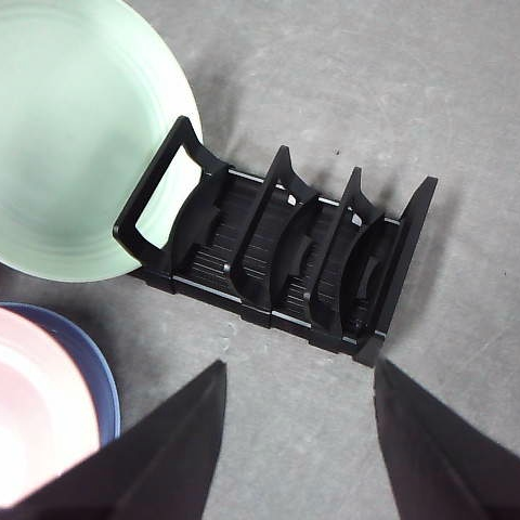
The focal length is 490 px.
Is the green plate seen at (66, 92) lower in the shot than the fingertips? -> Nope.
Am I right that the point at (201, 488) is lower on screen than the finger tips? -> Yep.
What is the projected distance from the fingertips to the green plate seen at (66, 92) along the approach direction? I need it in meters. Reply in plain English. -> Approximately 0.258 metres.
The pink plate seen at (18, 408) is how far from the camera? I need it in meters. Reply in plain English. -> Around 0.338 metres.
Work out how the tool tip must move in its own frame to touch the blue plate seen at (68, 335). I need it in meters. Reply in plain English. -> It's 0.162 metres left, 0.103 metres down and 0.199 metres forward in the gripper's frame.
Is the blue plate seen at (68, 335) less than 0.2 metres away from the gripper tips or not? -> nope
